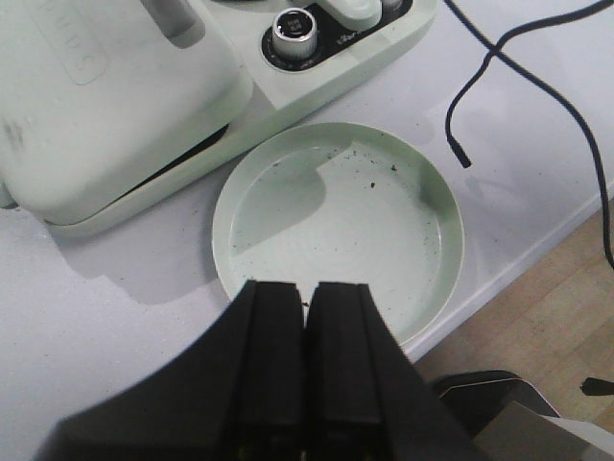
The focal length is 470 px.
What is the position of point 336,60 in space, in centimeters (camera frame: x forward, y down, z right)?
(35.5, -11.2, 2.1)

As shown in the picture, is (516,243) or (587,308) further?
(587,308)

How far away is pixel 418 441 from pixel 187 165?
0.284m

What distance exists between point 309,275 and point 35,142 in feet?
0.644

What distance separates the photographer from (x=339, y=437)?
2.68 inches

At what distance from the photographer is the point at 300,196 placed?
1.217 feet

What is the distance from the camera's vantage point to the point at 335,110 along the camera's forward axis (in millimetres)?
408

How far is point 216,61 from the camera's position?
0.285 metres

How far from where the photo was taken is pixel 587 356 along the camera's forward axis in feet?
3.468

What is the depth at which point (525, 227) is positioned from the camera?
14.56 inches

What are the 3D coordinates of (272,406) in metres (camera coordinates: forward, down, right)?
(0.071, 0.030, -0.005)

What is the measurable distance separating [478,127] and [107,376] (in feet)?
1.137

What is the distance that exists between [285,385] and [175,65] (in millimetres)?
251

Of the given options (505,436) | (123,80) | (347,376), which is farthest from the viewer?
(505,436)

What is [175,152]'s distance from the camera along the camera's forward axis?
0.981ft

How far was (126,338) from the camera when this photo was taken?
334 millimetres

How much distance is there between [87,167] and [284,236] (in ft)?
0.475

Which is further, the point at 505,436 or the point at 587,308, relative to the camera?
the point at 587,308

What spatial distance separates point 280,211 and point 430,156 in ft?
0.441

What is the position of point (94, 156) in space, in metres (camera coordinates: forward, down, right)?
(0.278, -0.031, -0.125)

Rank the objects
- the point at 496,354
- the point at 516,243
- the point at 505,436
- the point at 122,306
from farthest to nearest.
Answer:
1. the point at 496,354
2. the point at 505,436
3. the point at 516,243
4. the point at 122,306

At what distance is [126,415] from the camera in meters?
0.063

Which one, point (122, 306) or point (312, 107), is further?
point (312, 107)
